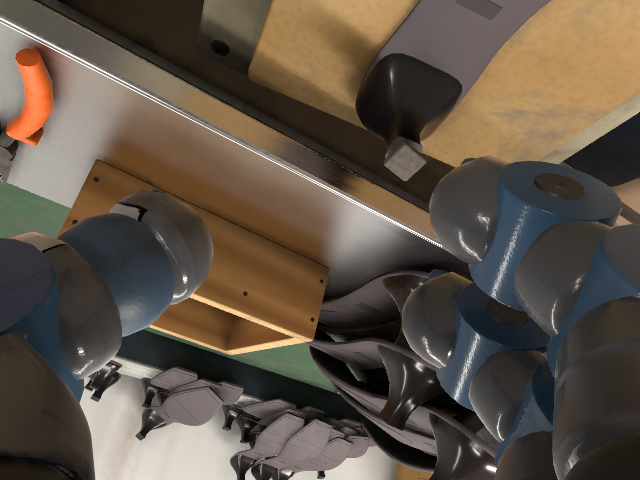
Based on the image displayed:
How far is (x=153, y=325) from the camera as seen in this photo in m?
0.42

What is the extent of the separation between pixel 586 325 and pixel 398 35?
0.21 meters

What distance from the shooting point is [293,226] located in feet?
1.06

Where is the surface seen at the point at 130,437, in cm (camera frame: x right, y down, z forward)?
(-39.1, 40.8, 104.1)

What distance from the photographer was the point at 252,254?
1.109 feet

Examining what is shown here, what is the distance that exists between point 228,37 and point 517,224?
0.29 meters

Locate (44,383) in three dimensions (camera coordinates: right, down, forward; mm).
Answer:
(-36, 19, 66)

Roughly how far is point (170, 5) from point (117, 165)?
1.01 metres

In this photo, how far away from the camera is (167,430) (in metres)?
1.08

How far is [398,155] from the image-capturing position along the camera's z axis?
0.24m

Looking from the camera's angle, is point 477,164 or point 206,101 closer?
point 477,164

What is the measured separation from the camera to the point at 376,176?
1589mm

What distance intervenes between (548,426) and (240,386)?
35.22 inches

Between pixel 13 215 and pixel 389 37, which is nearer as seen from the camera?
pixel 389 37

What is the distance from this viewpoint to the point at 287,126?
4.811 feet

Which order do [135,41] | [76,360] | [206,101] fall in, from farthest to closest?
1. [135,41]
2. [206,101]
3. [76,360]

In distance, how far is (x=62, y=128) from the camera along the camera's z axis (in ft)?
0.91

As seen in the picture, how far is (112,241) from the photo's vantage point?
9.0 centimetres

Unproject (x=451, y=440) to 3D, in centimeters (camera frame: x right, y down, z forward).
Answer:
(7.9, 12.1, 30.4)

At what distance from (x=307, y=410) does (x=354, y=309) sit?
2.094ft

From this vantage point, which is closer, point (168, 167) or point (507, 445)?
point (507, 445)

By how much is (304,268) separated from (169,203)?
25.9 cm

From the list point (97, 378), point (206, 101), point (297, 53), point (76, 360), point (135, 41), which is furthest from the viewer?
point (135, 41)
